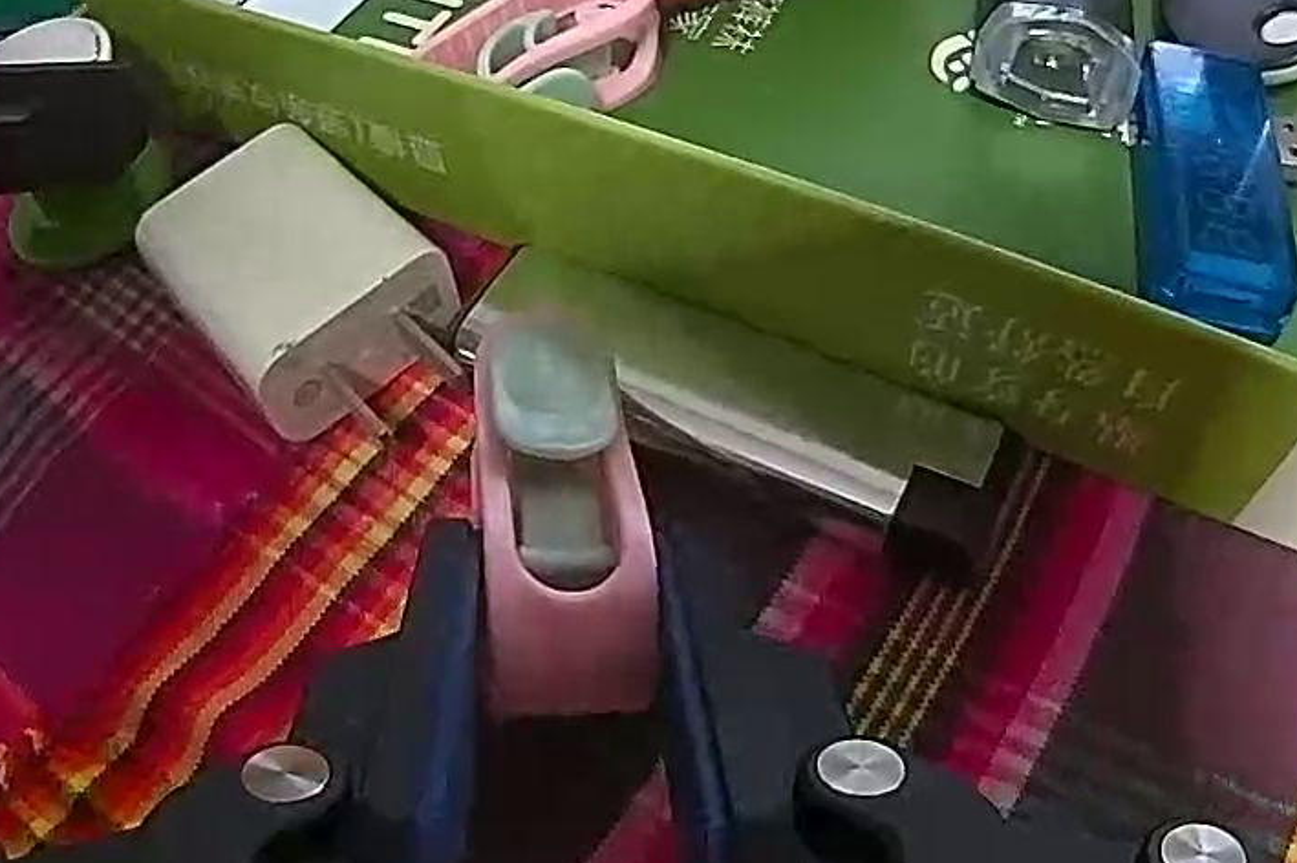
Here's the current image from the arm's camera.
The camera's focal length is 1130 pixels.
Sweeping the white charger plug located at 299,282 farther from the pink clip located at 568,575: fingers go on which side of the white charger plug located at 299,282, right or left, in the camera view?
Right

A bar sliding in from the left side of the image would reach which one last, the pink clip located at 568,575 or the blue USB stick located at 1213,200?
The blue USB stick

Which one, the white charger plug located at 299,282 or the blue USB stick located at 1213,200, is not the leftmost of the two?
The blue USB stick

